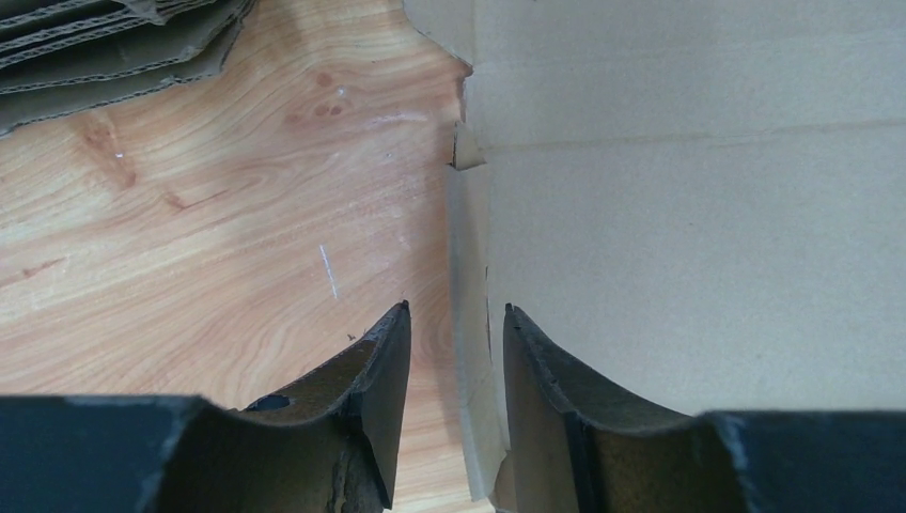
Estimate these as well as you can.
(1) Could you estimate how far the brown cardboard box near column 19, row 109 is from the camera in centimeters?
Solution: 12.1
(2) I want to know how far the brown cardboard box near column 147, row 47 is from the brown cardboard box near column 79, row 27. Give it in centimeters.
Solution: 1.3
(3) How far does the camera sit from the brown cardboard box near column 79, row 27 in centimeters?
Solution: 10.5
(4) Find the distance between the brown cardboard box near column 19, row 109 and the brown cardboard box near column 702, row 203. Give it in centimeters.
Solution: 21.5
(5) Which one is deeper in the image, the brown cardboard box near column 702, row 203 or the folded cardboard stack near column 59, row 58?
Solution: brown cardboard box
